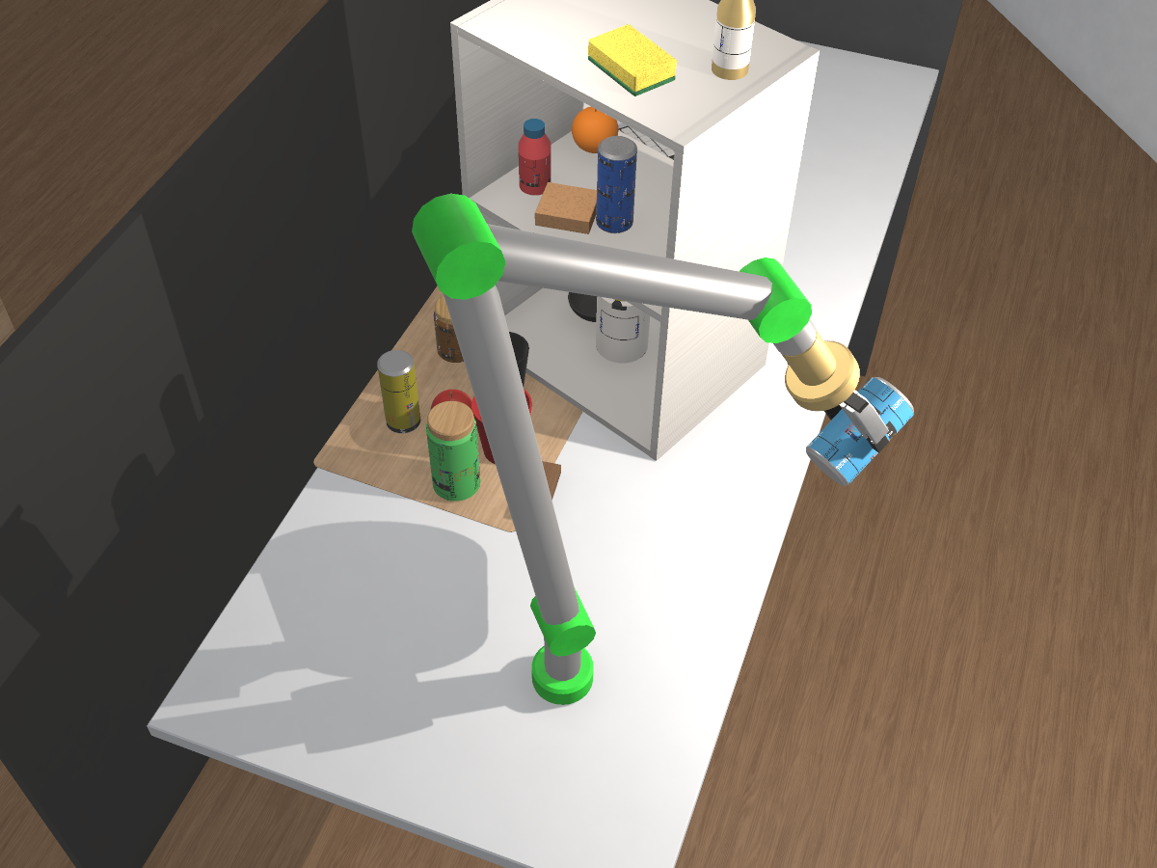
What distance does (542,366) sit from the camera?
203.5 cm

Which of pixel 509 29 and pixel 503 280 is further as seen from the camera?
pixel 509 29

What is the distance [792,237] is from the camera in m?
2.270

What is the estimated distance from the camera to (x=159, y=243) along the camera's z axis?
192.2cm

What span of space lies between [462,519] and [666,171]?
598mm

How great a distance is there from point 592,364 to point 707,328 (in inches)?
10.95

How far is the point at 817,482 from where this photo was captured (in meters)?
3.062

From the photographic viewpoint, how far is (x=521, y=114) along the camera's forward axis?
186.1cm

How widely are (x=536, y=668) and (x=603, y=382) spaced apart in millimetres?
534

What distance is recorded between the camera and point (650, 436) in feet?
6.370

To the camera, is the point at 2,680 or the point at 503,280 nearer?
the point at 503,280

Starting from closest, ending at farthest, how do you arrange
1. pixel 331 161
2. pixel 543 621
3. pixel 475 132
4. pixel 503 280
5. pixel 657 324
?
pixel 503 280 < pixel 543 621 < pixel 475 132 < pixel 657 324 < pixel 331 161

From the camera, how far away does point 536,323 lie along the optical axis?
82.65 inches

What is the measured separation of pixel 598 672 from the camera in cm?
168.9

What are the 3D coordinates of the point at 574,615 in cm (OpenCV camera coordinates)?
(-0.5, 21.7, 154.0)

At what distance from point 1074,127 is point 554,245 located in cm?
337.9

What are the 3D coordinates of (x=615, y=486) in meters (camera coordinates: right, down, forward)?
(0.055, 0.077, 1.895)
